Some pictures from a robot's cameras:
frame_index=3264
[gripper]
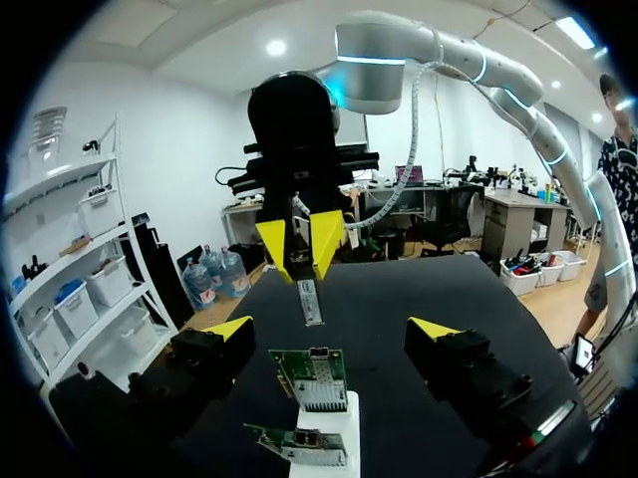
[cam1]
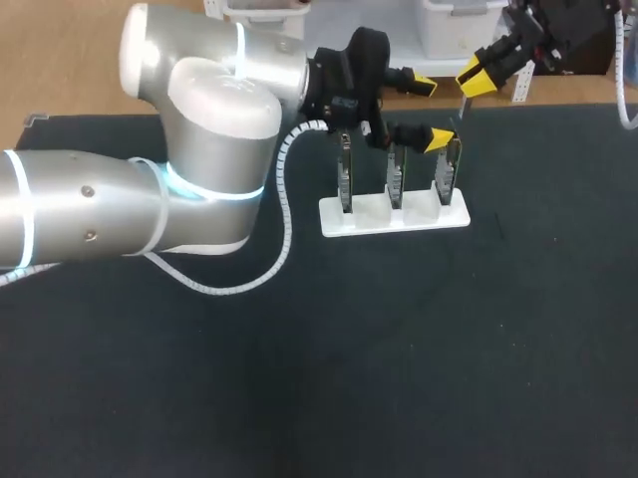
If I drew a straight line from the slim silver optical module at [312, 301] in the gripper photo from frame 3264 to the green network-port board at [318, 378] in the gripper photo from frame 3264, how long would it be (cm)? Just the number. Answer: 9.7
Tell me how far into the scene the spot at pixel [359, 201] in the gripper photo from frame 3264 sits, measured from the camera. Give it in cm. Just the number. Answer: 224.4
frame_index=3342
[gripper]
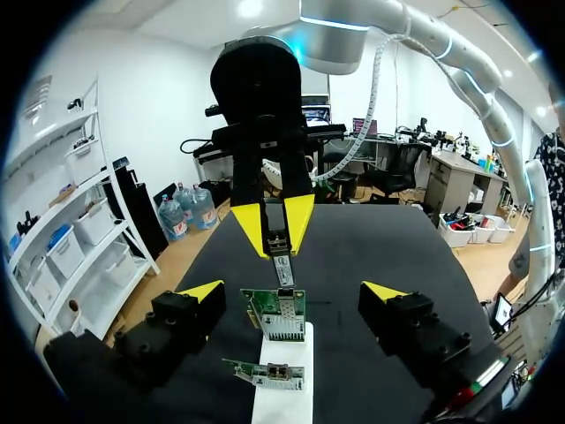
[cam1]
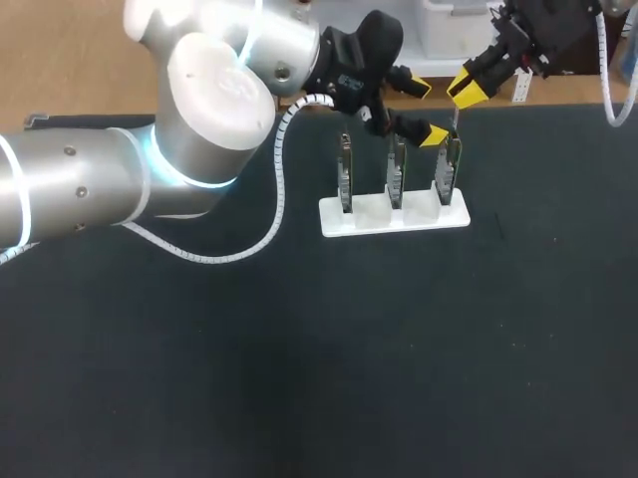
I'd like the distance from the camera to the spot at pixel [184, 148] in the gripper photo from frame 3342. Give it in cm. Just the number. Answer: 218.5
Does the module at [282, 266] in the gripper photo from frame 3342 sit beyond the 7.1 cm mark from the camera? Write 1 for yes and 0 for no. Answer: 1
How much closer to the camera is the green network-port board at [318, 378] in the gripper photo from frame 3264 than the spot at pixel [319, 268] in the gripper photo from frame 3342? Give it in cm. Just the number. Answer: 21.1
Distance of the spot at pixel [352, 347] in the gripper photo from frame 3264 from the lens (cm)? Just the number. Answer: 33.1
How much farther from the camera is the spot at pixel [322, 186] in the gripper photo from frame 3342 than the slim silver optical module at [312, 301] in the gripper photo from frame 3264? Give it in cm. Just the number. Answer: 195.9
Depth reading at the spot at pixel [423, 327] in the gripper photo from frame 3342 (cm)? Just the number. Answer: 5.3
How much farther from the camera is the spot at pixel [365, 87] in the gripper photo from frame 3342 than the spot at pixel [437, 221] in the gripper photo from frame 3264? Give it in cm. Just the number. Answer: 52.9
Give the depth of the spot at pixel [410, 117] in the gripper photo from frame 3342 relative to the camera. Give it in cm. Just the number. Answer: 214.2
